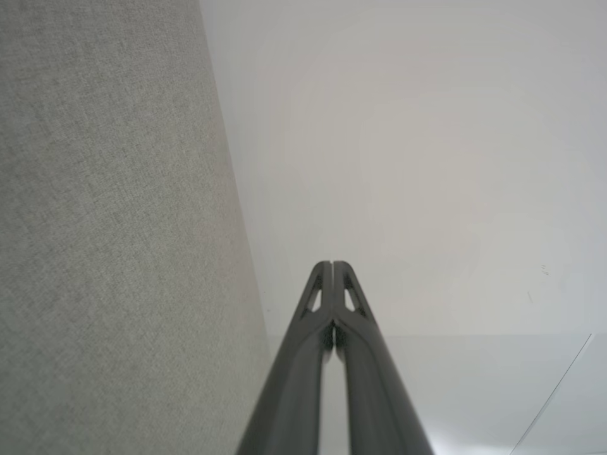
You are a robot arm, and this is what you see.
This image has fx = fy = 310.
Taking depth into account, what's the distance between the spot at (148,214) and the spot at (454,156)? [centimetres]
48.5 cm

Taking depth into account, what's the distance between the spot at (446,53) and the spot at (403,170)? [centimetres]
19.9 cm

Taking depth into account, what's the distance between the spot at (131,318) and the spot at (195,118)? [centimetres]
18.8 cm

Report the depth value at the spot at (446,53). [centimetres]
43.8 cm

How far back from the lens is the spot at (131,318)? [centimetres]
21.3 cm

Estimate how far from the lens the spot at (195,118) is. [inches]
12.0 in

